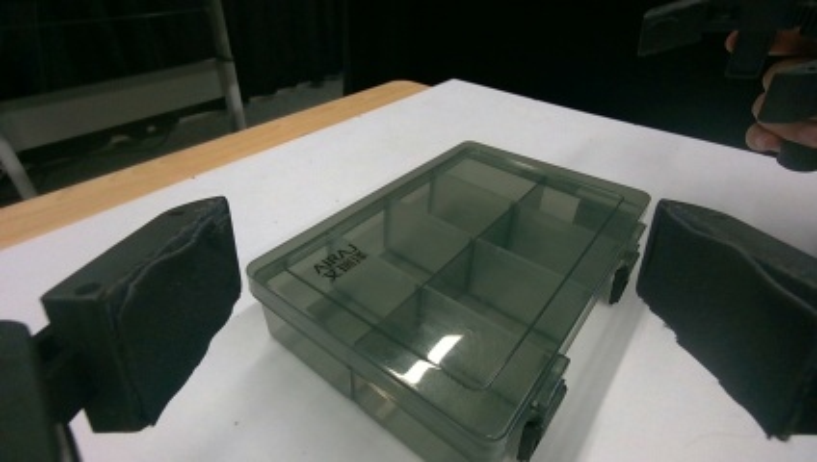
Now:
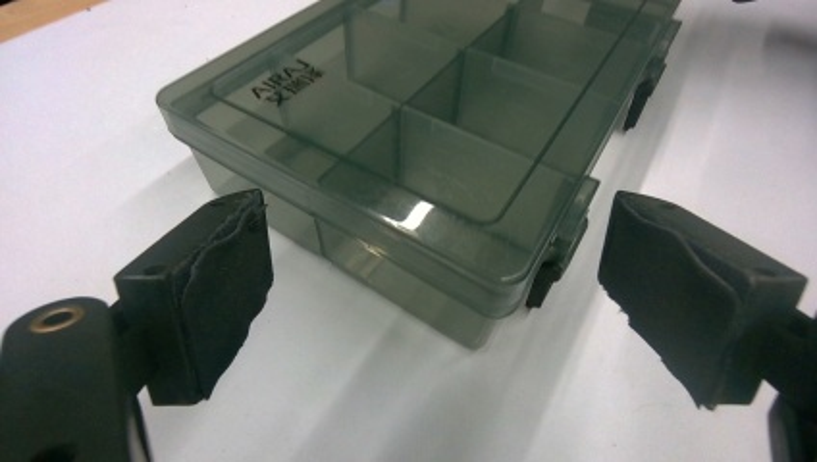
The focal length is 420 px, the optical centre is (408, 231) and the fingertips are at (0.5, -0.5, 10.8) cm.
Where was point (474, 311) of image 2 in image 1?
[468, 460]
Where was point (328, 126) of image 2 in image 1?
[366, 298]
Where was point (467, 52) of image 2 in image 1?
[476, 241]
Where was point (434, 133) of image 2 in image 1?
[446, 310]
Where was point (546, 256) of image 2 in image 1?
[527, 418]
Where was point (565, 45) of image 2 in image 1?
[554, 239]
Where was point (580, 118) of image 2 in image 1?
[559, 305]
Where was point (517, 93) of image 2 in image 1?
[514, 276]
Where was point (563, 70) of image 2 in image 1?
[551, 260]
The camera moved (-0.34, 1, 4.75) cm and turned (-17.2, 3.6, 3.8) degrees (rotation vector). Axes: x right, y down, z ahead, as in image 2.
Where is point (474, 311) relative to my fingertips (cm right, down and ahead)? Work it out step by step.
Same point in image 1: (468, 460)
Lens distortion: small
With the camera's turn undone = (468, 460) rotated by (17.2, -3.6, -3.8) degrees = (446, 312)
Shift in x = 446 - 474 = -28 px
Pixels from centre = 446 - 408 = 38 px
Depth = (focal length · move right - pixels from centre · move ahead) / shift = (420 · (-0.34) - 38 · 4.75) / (-28) = (-142.8 - 180.5) / (-28) = -323.3 / (-28) = 11.5 cm
Right of the camera = (x - centre x) · depth / focal length = (474 - 408) · 11.5 / 420 = 1.8 cm
Down from the camera = (y - centre y) · depth / focal length = (311 - 231) · 11.5 / 420 = 2.2 cm
Offset = (right, down, depth) - fingertips = (1.8, 2.2, 11.5) - (0.5, -0.5, 10.8) = (1.3, 2.7, 0.7) cm
Between the fingers? no
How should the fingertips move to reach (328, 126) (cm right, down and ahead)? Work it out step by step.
Same point in image 1: (366, 298)
Lens distortion: small
With the camera's turn undone = (366, 298) rotated by (17.2, -3.6, -3.8) degrees = (340, 175)
Shift in y = 175 - 126 = 49 px
Pixels from centre = 175 - 231 = -56 px
Depth = (focal length · move down - pixels from centre · move ahead) / shift = (420 · 1 - (-56) · 4.75) / 49 = (420 - (-266)) / 49 = 686 / 49 = 14.0 cm
Right of the camera = (x - centre x) · depth / focal length = (328 - 408) · 14.0 / 420 = -2.7 cm
Down from the camera = (y - centre y) · depth / focal length = (126 - 231) · 14.0 / 420 = -3.5 cm
Offset = (right, down, depth) - fingertips = (-2.7, -3.5, 14.0) - (0.5, -0.5, 10.8) = (-3.2, -3.0, 3.2) cm
Between the fingers? no
